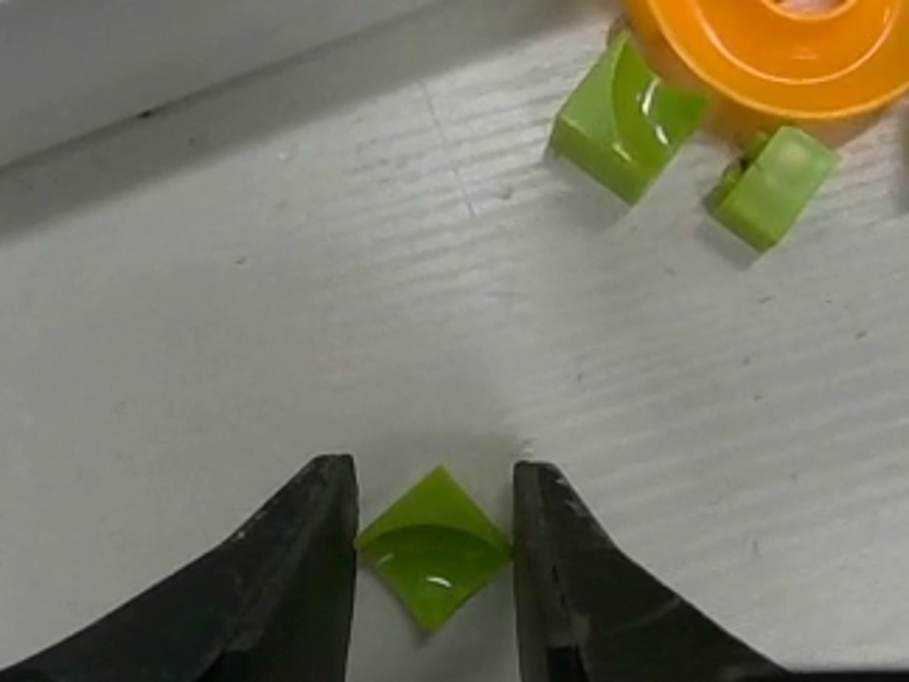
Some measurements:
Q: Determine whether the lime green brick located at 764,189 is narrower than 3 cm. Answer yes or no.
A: yes
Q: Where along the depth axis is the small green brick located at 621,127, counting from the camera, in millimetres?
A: It's about 151 mm away.
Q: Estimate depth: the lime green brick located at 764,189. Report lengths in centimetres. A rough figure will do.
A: I'd say 15 cm.
